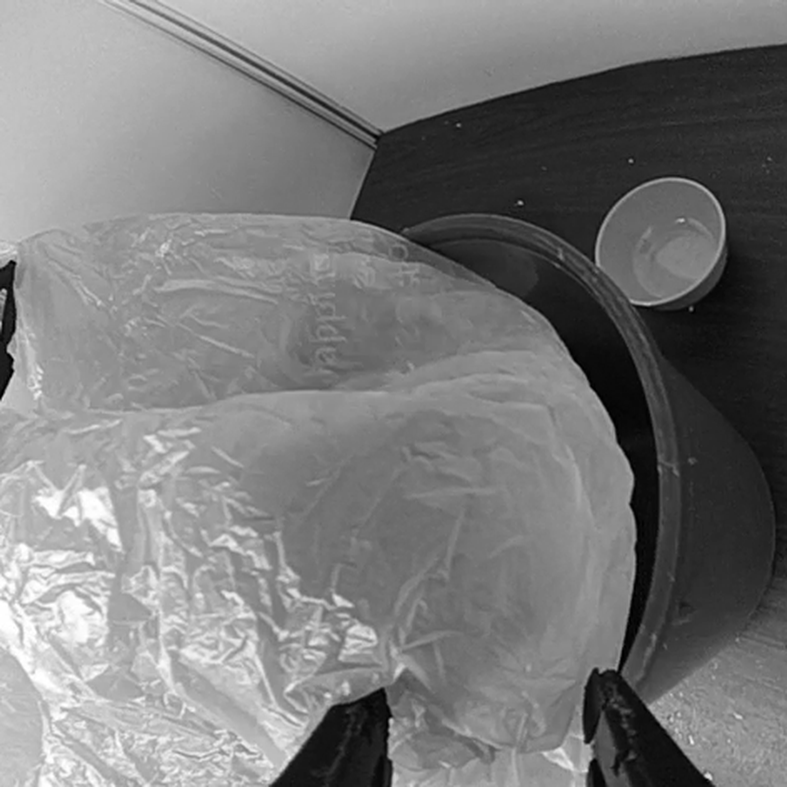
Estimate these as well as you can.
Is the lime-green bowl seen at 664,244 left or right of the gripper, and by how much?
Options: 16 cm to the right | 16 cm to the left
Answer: 16 cm to the right
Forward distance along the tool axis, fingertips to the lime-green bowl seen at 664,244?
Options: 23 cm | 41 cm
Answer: 41 cm
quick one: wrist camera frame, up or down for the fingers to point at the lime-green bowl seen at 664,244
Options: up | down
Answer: up
